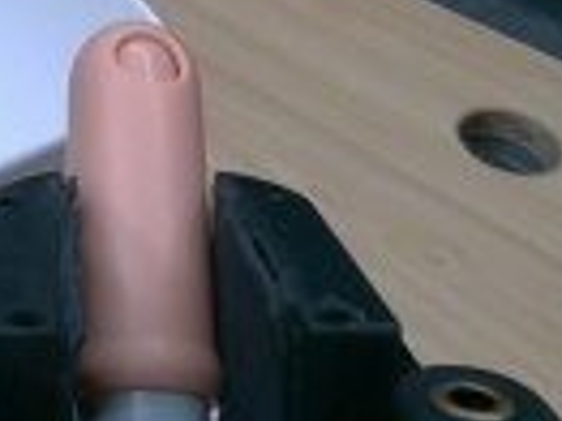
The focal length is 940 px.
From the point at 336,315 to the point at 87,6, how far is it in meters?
0.210

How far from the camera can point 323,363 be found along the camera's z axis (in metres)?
0.073

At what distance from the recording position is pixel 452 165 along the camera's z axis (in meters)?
0.458

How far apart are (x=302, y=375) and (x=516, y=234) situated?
1.219ft

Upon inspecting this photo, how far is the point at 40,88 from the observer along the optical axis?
31.1 centimetres

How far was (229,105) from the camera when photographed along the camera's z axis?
18.06 inches

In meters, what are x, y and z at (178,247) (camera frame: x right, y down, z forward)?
(-0.011, 0.004, 0.095)

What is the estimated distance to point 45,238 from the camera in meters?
0.082

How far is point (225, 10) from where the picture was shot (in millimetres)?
518

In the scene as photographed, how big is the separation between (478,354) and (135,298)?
303mm

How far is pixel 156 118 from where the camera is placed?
0.105 m

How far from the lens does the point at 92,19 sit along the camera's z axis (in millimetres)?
266

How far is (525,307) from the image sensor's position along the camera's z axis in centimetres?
40.2

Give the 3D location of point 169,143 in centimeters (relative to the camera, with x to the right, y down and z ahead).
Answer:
(-1.2, -0.7, 10.3)

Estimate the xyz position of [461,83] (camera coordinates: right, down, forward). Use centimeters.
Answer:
(8.8, -6.5, 50.7)
